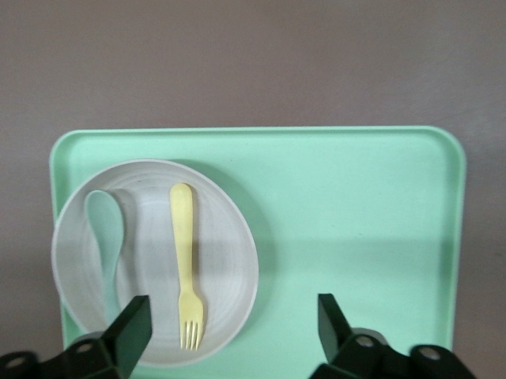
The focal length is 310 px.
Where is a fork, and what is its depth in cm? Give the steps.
Pixel: (182, 200)
Opposite edges: (181, 182), (193, 349)
Size in the image = sqrt((193 - 181)^2 + (349 - 182)^2) = 167 px
Actual size: about 16.4 cm
Distance = focal length * actual size / size in the image = 310 * 16.4 / 167 = 30.4 cm
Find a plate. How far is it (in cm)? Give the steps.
Pixel: (225, 276)
Opposite edges: (63, 207), (249, 313)
Size in the image = sqrt((249 - 63)^2 + (313 - 207)^2) = 214 px
Actual size: about 19.9 cm
Distance = focal length * actual size / size in the image = 310 * 19.9 / 214 = 28.8 cm
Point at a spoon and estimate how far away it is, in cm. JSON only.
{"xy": [104, 215], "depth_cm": 29.0}
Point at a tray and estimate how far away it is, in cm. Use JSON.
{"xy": [352, 209], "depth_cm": 27.8}
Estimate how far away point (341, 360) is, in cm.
9.6
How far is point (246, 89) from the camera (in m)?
0.28
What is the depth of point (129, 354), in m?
0.12
